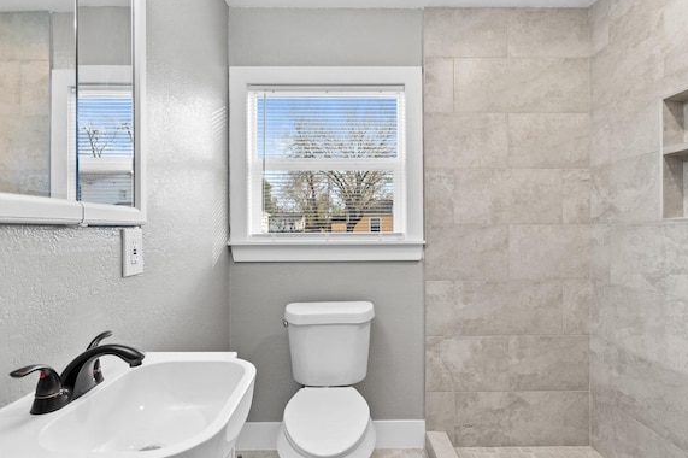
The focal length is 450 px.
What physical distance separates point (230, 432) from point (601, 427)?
7.09 feet

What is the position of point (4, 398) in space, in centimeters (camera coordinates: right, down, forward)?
(-61, 30, 81)

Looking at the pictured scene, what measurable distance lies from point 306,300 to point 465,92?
1380 millimetres

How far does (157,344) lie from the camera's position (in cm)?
145

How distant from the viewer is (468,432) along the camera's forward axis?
236 cm

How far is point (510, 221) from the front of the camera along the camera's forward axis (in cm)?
237

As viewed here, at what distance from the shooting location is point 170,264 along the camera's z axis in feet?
5.17

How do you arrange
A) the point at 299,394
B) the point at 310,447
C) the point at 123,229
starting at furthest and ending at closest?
the point at 299,394 > the point at 310,447 > the point at 123,229

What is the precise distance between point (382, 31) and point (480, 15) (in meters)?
0.52

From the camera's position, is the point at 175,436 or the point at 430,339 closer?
the point at 175,436

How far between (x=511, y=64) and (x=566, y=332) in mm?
1438

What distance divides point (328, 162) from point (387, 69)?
574mm

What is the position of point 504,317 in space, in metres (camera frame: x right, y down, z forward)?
(0.85, 0.47, 2.37)

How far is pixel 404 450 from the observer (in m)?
2.35

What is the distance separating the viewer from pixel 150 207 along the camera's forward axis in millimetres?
1402

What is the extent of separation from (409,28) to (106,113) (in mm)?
1745

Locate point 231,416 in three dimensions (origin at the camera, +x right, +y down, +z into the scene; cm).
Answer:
(-21, 35, 83)

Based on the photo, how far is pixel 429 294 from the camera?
2.38 m

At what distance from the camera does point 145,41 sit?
135cm

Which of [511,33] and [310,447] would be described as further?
[511,33]

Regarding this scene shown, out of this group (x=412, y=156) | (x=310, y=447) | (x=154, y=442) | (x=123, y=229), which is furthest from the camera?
(x=412, y=156)

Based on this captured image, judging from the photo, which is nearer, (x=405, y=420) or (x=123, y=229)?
(x=123, y=229)

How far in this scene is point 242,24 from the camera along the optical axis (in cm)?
238
